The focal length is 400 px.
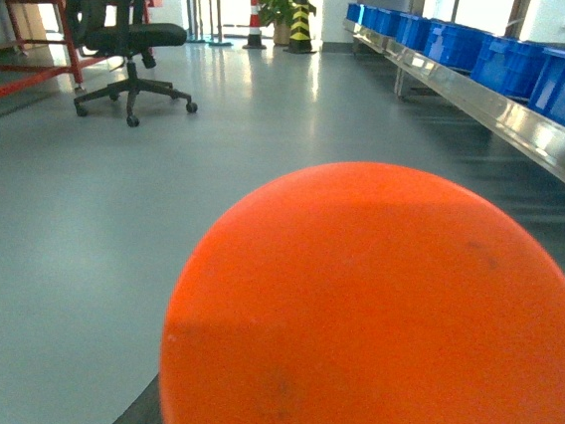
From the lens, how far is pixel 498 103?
119.6 cm

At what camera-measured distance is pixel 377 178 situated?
0.090 meters

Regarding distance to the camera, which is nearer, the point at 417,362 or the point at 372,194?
the point at 417,362

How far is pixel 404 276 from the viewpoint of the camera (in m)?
0.071

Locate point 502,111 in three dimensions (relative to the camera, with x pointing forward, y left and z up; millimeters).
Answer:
(1174, -650, 297)

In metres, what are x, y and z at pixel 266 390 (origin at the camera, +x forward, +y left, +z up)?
(0.065, 0.003, -0.029)

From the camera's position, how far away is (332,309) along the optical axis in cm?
6.9

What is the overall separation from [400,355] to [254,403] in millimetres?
25

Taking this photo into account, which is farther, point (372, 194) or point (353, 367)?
point (372, 194)

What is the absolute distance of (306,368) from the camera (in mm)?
65

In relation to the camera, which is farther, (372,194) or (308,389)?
(372,194)

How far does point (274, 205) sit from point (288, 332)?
0.029 metres

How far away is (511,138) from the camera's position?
1118 mm

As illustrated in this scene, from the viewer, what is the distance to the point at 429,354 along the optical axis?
6.4cm

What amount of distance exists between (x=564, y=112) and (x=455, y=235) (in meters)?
1.135

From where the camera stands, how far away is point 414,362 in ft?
0.208

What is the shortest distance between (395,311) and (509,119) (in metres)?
1.272

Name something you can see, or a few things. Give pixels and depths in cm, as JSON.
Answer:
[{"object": "capacitor", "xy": [376, 316], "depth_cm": 6.8}]
